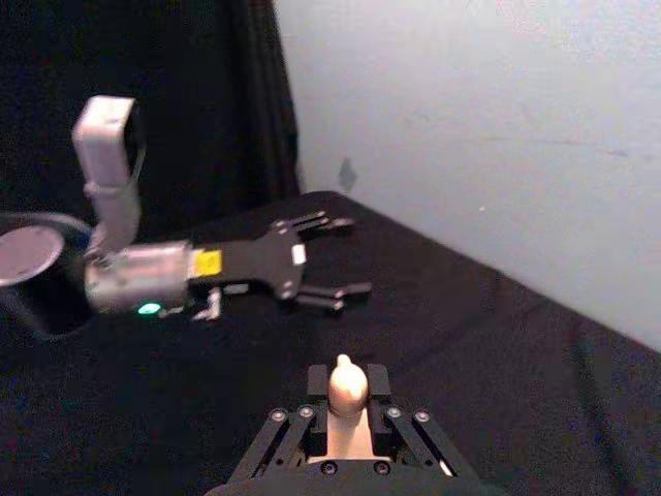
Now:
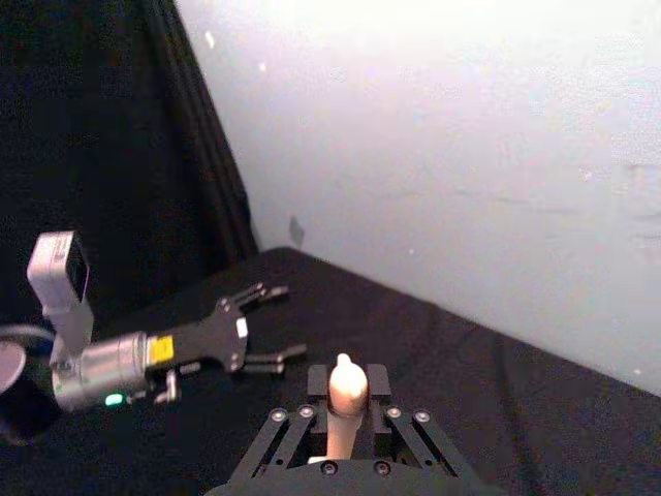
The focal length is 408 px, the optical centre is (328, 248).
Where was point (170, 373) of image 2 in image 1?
[214, 291]
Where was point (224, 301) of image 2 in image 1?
[280, 223]
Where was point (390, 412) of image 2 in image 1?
on the gripper
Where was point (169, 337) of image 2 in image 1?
[218, 252]
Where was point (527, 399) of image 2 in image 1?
[610, 385]
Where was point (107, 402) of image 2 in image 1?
[141, 311]
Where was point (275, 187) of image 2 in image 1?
[332, 124]
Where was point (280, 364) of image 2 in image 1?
[339, 300]
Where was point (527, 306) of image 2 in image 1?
[619, 283]
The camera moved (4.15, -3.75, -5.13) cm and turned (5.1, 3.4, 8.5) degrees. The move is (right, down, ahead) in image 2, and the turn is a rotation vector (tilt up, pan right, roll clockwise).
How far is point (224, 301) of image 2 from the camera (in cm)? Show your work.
Match in image 1: (280, 223)
Lens distortion: small
Without the rotation = (280, 223) rotated by (-5.1, -3.4, -8.5) degrees = (255, 268)
Parallax in y = 268 - 301 = -33 px
Pixels from centre = 268 - 248 = 20 px
Depth = (focal length × move down - pixels from centre × move ahead) / parallax = (408 × (-3.75) - 20 × (-5.13)) / (-33) = (-1530 - (-102.6)) / (-33) = -1427.4 / (-33) = 43.3 cm
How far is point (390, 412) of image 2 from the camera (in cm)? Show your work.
Match in image 1: it moves with the camera, so can't triangulate
Depth by eye ≈ 13.6 cm
